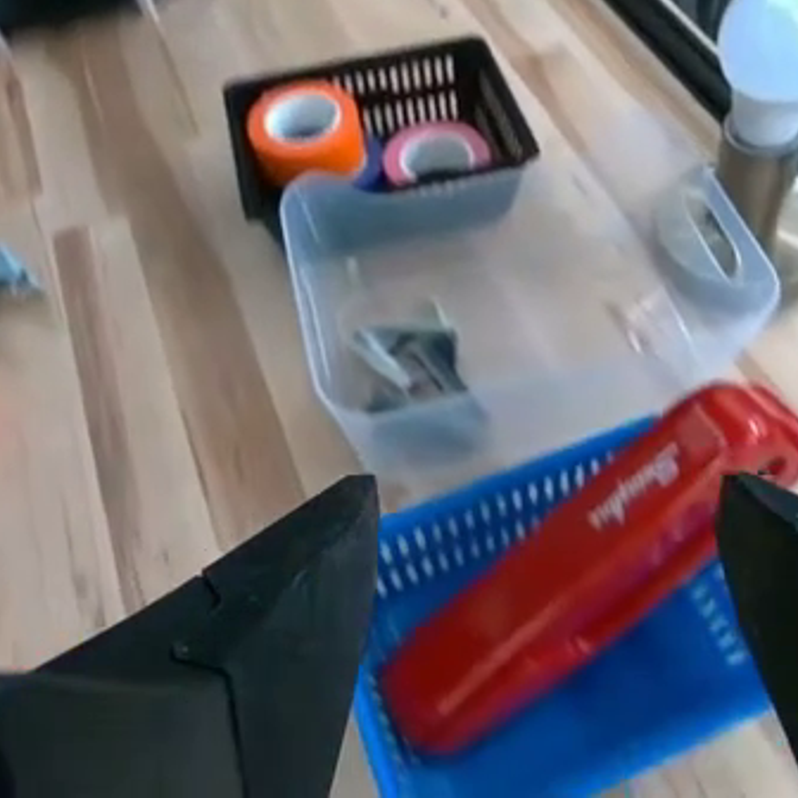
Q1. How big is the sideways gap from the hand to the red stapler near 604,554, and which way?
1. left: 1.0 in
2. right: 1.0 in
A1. 2.

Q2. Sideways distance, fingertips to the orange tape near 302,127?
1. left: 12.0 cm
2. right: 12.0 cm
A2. 1.

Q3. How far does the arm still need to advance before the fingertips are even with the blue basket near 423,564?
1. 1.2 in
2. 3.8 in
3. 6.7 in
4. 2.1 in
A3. 3.

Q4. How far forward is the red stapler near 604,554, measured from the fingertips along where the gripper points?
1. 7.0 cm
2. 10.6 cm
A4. 2.

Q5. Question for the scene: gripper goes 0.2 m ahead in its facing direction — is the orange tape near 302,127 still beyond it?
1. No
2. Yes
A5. 2.

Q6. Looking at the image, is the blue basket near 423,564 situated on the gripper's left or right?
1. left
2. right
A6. 1.

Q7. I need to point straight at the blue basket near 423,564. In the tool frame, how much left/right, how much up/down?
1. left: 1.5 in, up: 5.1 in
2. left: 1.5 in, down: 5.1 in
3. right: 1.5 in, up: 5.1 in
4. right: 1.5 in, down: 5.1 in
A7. 2.

